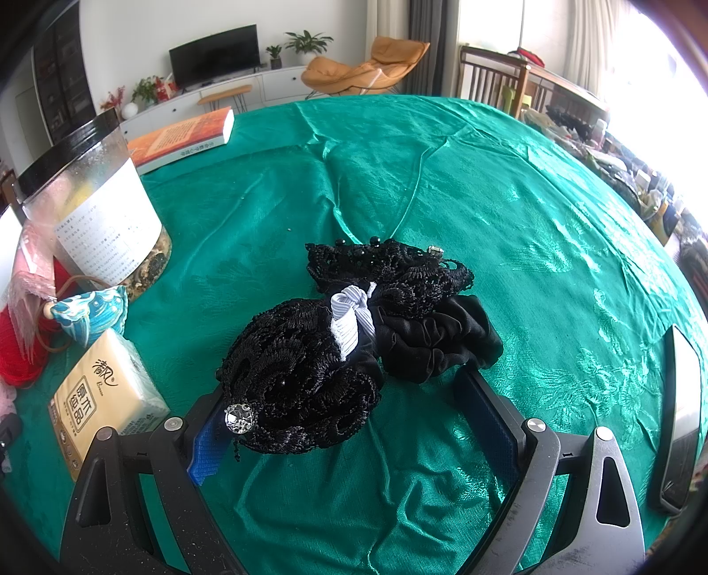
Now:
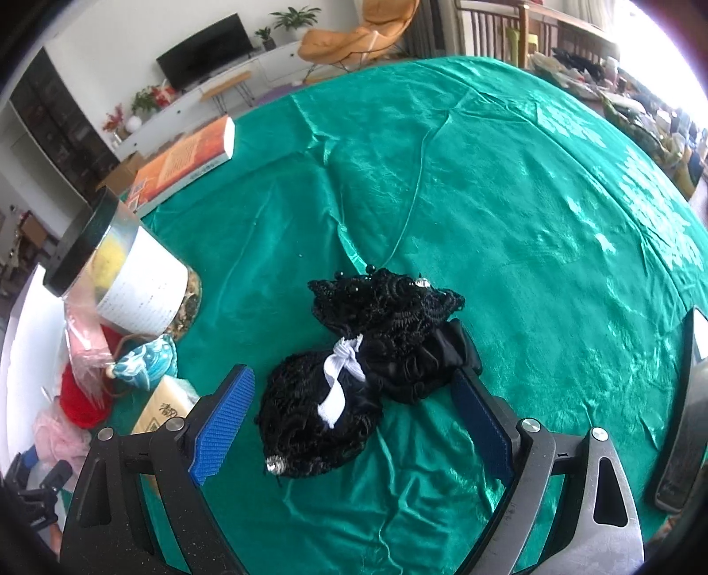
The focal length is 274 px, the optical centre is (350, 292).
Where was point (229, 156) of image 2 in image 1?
[225, 140]
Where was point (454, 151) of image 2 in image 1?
[451, 168]
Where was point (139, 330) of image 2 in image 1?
[93, 272]
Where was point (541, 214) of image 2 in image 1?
[531, 230]
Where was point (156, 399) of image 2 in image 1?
[92, 354]
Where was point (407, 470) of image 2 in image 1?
[406, 471]
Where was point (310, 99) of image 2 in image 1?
[314, 108]
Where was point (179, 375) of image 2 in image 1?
[125, 336]
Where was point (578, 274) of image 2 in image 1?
[568, 283]
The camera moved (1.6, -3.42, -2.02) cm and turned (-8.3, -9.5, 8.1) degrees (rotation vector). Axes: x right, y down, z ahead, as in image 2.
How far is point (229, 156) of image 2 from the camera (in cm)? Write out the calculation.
Same point in image 1: (225, 140)
Lens distortion: too large to triangulate
Depth: about 28.9 cm
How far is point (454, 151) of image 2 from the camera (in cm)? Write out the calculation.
Same point in image 1: (451, 168)
Lens distortion: too large to triangulate
Depth: about 20.5 cm
